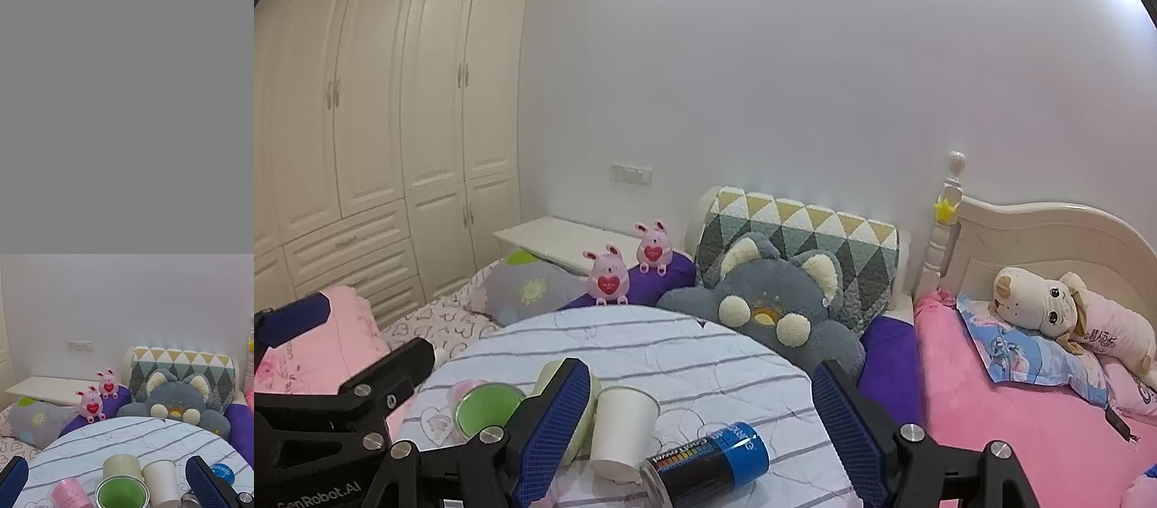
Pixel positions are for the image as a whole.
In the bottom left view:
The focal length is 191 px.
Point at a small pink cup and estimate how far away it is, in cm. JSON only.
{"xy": [70, 500], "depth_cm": 28.9}
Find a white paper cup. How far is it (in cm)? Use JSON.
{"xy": [162, 489], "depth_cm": 30.0}
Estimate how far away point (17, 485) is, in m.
0.090
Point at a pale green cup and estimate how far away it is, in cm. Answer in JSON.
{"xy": [121, 466], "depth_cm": 33.1}
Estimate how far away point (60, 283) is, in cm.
131.4
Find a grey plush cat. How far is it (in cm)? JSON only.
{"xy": [175, 403], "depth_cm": 96.1}
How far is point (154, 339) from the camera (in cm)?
123.0
